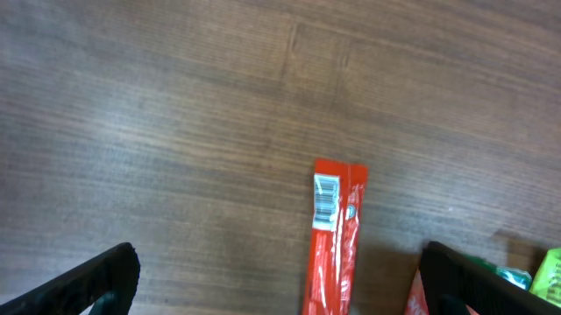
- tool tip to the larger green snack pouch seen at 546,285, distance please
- 21.1 centimeters.
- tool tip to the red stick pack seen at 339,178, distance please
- 9.2 centimeters.
